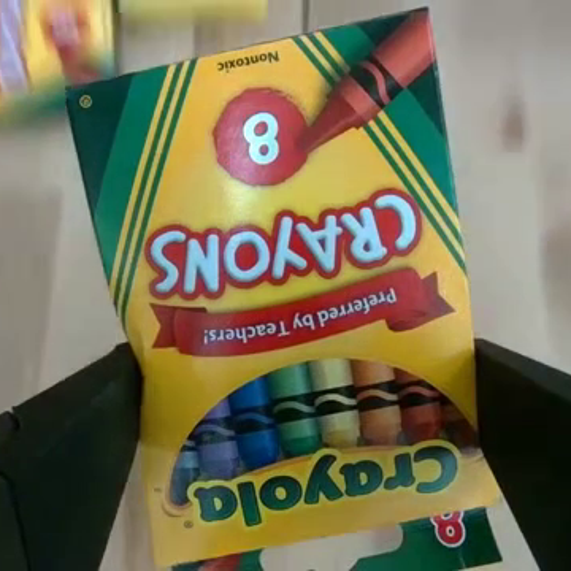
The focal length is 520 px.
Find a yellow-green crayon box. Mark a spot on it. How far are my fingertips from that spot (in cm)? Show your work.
Where the fingertips would meet: pixel (315, 370), depth: about 10.9 cm
Yellow-green crayon box: pixel (265, 168), depth: about 9.4 cm
Ahead = object depth - fingertip depth = 9.4 - 10.9 = -1.5 cm
Right of the fingertips: about -1.1 cm
Down from the fingertips: about -3.9 cm
Total distance = sqrt(ahead^2 + right^2 + down^2) = sqrt((-1.5)^2 + (-1.1)^2 + (-3.9)^2) = 4.3 cm
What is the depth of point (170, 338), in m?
0.10
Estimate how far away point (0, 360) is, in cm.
17.4
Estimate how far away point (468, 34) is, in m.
0.21
